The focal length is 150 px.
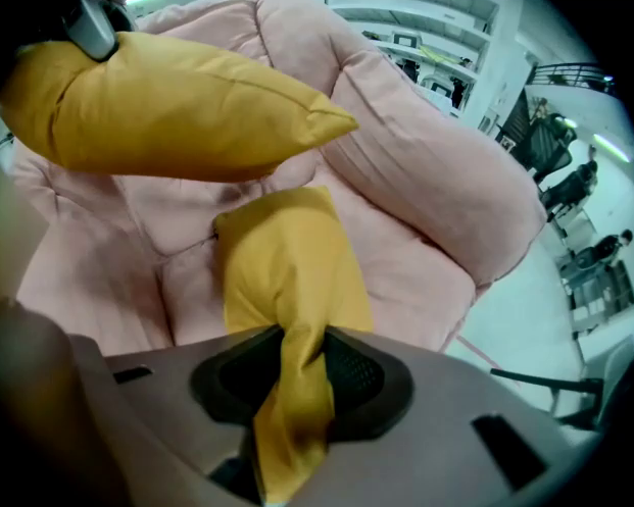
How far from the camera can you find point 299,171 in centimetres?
27.2

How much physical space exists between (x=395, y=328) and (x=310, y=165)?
309 millimetres

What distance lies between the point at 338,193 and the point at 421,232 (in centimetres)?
15.1

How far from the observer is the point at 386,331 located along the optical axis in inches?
6.83

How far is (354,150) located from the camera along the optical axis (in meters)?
0.219

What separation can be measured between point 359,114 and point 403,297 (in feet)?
0.901

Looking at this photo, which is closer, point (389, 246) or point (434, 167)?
point (434, 167)

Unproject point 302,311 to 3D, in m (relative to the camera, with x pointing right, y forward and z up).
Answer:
(-0.009, 0.092, -0.036)

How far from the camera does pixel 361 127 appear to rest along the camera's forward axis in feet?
0.633

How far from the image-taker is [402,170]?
0.182 m

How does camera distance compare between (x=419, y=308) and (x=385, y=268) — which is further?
(x=385, y=268)

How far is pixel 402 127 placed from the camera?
0.159 meters

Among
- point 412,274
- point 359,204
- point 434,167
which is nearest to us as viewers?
point 434,167

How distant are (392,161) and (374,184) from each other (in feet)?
0.152

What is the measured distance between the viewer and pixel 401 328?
0.171m

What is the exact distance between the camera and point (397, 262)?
0.680ft

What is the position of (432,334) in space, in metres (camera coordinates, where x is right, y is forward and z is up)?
(0.152, 0.164, -0.105)

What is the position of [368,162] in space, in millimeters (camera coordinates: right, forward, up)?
(80, 214, 140)

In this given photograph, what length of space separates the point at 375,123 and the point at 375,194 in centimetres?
10.8

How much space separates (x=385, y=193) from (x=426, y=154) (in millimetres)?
81

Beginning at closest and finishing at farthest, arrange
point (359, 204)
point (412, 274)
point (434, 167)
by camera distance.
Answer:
point (434, 167), point (412, 274), point (359, 204)

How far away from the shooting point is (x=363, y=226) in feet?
0.799

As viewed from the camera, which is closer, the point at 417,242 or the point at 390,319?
the point at 390,319
